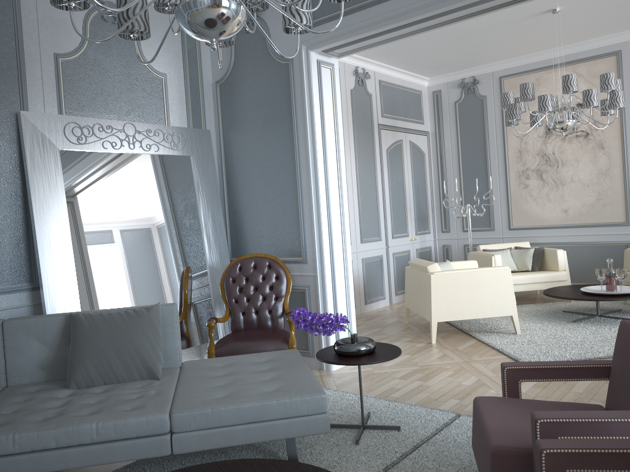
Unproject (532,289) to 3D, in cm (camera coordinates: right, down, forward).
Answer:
(221, 64, 553)

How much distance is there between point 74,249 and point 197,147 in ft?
4.10

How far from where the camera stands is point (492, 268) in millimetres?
4390

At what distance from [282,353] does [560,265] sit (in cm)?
384

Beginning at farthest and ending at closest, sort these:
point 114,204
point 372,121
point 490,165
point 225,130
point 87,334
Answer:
1. point 490,165
2. point 372,121
3. point 225,130
4. point 114,204
5. point 87,334

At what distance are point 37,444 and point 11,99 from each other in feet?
6.89

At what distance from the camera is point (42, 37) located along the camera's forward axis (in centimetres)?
332

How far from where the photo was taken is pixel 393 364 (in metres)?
3.80

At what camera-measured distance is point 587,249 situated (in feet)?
19.7

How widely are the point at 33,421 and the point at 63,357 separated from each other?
589 mm

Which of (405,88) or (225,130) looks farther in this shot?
(405,88)

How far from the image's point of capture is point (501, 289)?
4.37 metres

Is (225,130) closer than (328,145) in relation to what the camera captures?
No

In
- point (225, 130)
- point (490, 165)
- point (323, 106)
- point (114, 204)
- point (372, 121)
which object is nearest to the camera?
point (114, 204)

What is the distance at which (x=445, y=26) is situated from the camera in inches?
133

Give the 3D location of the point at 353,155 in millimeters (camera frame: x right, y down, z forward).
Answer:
(409, -753, 5804)

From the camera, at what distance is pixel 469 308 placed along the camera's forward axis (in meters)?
4.33

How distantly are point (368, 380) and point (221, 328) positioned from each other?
1.19 m

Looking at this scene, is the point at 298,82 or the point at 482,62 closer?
the point at 298,82

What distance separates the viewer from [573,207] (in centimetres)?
608

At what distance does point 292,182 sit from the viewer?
12.6 ft

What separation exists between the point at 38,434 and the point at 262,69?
2846 millimetres

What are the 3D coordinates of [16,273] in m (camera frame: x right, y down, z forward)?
(-1.72, 0.27, 3.15)
